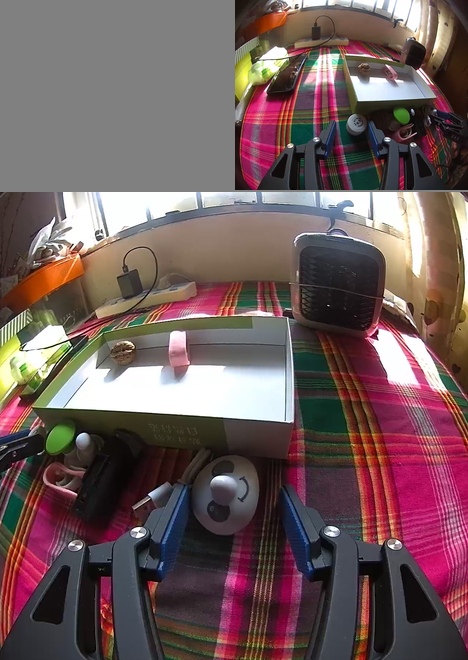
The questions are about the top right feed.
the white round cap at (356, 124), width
The white round cap at (356, 124): about 2.7 centimetres.
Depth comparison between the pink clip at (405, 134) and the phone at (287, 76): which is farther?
The phone is deeper.
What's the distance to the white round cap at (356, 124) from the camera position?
11.4 centimetres, roughly.
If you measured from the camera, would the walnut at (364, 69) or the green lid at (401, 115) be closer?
The nearer one is the green lid.
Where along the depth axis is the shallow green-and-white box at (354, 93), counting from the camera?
Around 12.2 centimetres.
